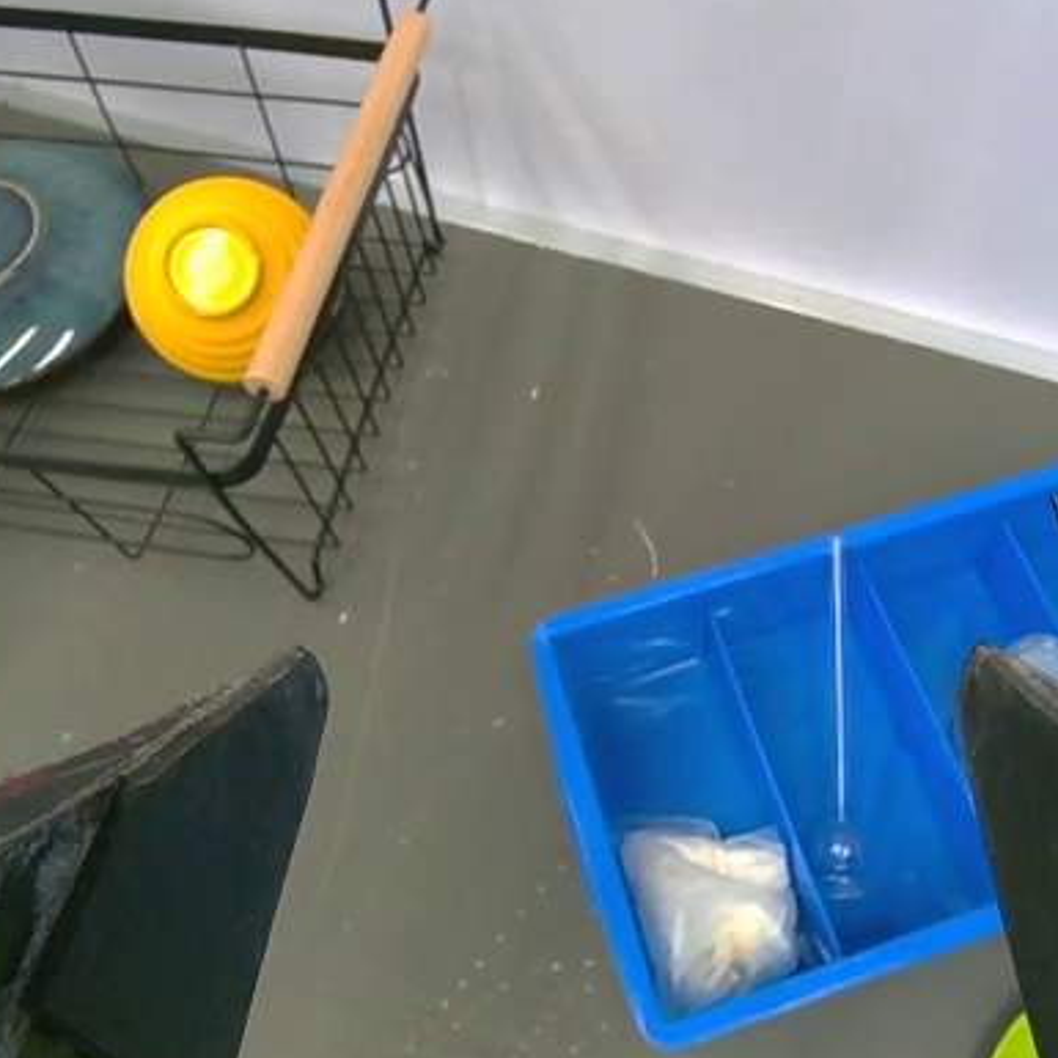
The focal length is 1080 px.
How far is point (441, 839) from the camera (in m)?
0.556
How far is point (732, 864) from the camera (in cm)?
50.8
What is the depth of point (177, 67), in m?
0.757
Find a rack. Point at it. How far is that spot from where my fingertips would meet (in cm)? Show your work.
Where the fingertips would meet: at (640, 669), depth ≈ 14.9 cm
Rack: at (248, 457), depth ≈ 49.2 cm
Forward = object depth − fingertip depth = 49.2 − 14.9 = 34.3 cm
Right of the fingertips ≈ -18.8 cm
Down from the fingertips ≈ -5.0 cm
Straight-line distance = √(forward² + right² + down²) = √(34.3² + (-18.8)² + (-5.0)²) = 39.4 cm
